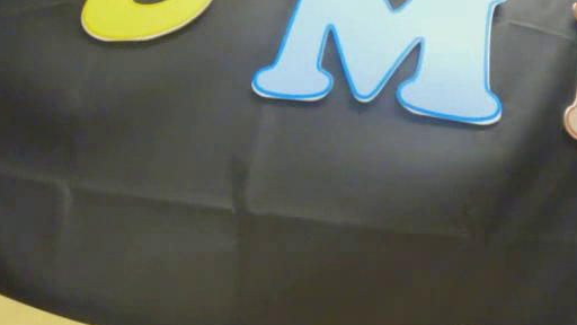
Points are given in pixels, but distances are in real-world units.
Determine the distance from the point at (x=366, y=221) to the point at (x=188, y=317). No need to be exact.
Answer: ~32cm
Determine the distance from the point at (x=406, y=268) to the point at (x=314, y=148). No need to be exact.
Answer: ~25cm
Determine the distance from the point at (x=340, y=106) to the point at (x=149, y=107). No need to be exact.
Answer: ~28cm
